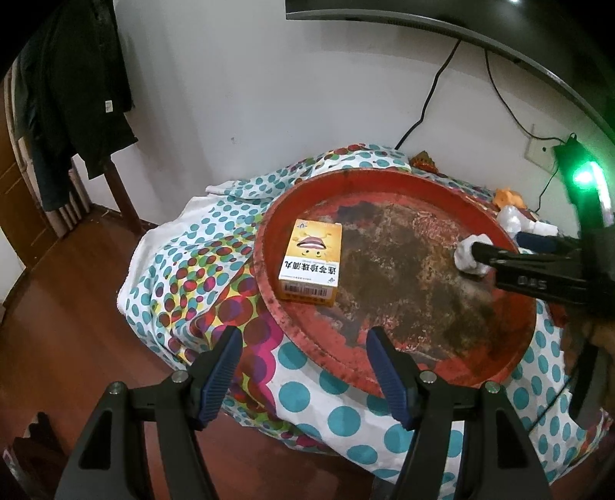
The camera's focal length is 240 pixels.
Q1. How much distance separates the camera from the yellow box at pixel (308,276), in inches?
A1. Along the camera's viewing axis, the yellow box at pixel (308,276) is 7.8 in out.

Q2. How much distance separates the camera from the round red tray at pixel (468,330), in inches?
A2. Along the camera's viewing axis, the round red tray at pixel (468,330) is 7.4 in out.

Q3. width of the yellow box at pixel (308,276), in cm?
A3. The yellow box at pixel (308,276) measures 5.0 cm across.

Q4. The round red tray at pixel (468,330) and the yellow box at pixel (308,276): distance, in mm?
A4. Going straight from the round red tray at pixel (468,330) to the yellow box at pixel (308,276) covers 170 mm.

